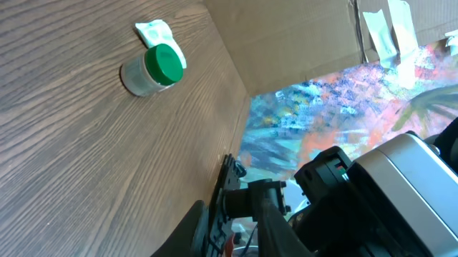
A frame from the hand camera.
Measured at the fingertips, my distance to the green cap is 31.8 centimetres.
